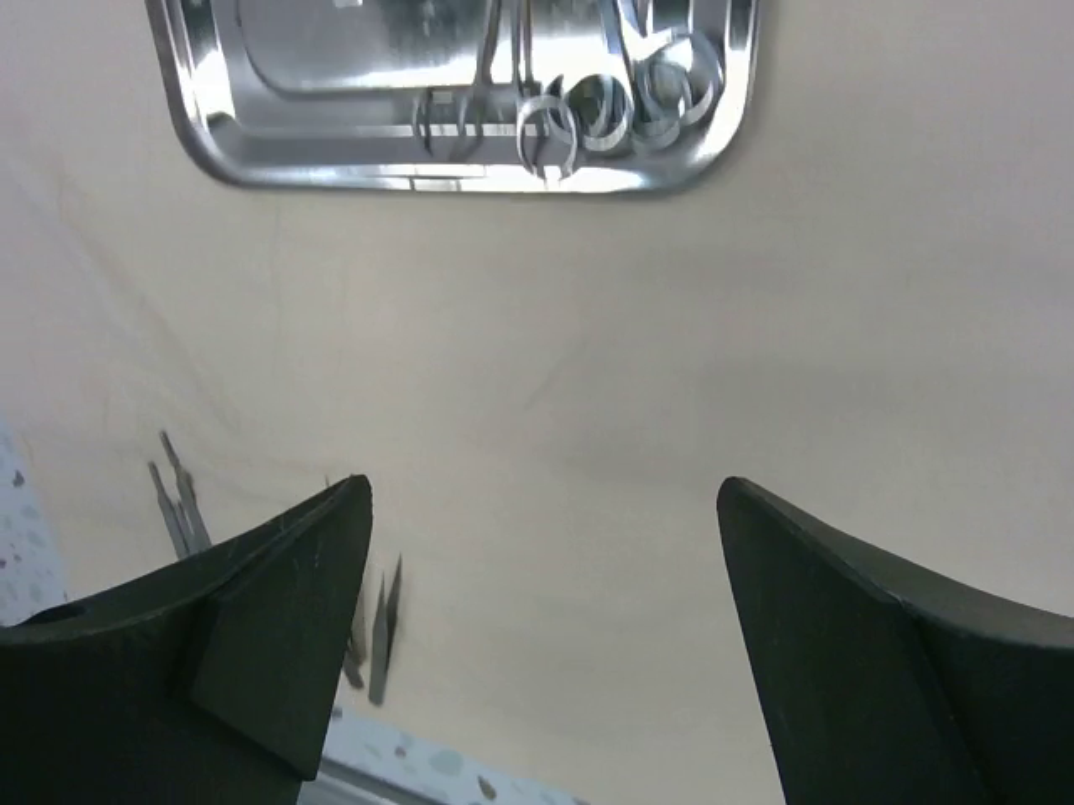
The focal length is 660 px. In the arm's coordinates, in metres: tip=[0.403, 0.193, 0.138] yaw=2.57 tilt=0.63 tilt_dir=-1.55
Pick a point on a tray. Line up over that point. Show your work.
Tray: at (292, 93)
Where the gripper would land: (667, 356)
Offset right in the picture ~ -0.160 m
Offset up in the picture ~ 0.098 m
Picture right, in the arm's axes = (cos(yaw), sin(yaw)) = (cos(2.57), sin(2.57)) = (-0.841, 0.541)
Picture up, in the arm's axes = (-sin(yaw), cos(yaw)) = (-0.541, -0.841)
Move = offset right * picture right + offset up * picture up = -0.160 * (-0.841, 0.541) + 0.098 * (-0.541, -0.841) = (0.082, -0.169) m
Target = tip + move = (0.403, 0.193) + (0.082, -0.169) = (0.485, 0.024) m
Distance to move = sqrt(0.082**2 + (-0.169)**2) = 0.188 m
Lined up already (within 0.02 m)? 0.188 >= 0.02, so no
